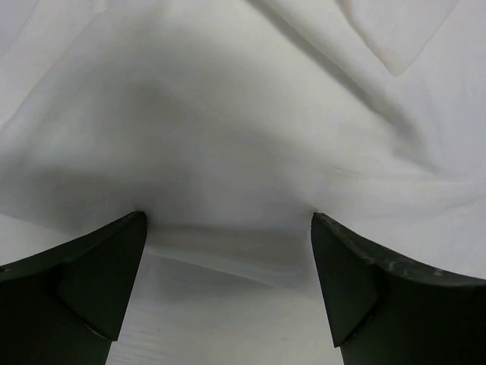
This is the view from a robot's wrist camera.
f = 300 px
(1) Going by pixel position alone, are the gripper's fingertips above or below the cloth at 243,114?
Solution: below
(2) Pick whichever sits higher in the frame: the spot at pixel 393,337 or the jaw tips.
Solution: the jaw tips
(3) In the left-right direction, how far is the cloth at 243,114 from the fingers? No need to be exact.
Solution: 8 millimetres right
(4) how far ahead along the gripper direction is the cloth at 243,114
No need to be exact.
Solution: 28 millimetres
